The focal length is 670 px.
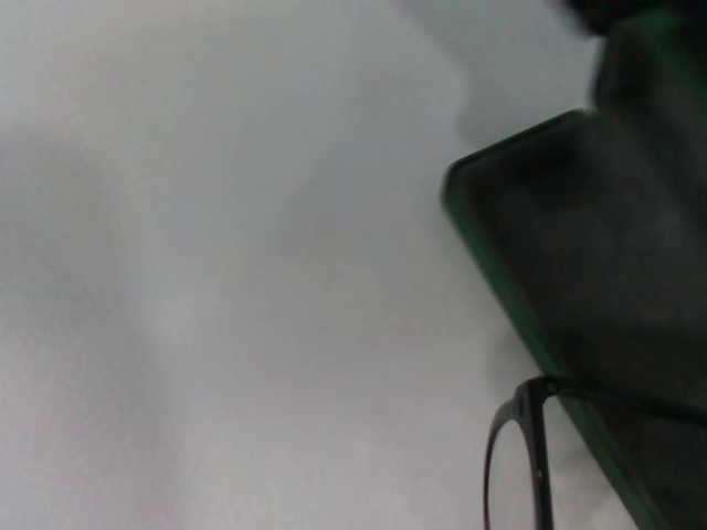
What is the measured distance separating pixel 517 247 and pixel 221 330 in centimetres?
11.5

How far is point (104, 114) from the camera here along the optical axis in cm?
27.2

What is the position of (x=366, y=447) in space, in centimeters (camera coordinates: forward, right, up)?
(23.3, 0.2, -6.3)

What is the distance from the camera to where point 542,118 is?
28.2 cm

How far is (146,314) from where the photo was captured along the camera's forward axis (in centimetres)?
24.5

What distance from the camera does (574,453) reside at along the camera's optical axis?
237mm

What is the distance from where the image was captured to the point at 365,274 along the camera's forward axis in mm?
254

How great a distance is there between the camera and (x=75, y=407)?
0.23m

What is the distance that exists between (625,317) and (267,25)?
7.37 inches

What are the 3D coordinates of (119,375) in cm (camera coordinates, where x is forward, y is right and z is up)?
(23.8, -8.5, -3.9)

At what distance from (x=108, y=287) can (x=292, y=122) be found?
0.10 metres

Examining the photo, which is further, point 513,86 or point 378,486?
point 513,86

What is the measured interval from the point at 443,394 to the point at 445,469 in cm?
2.6

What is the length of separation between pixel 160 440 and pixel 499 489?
0.12 metres

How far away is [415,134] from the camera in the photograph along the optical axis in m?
0.28

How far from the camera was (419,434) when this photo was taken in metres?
0.23

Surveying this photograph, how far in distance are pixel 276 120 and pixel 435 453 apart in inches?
5.68

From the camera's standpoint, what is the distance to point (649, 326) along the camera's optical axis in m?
0.24

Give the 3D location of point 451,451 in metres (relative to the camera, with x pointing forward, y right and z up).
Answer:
(0.234, 0.031, -0.064)
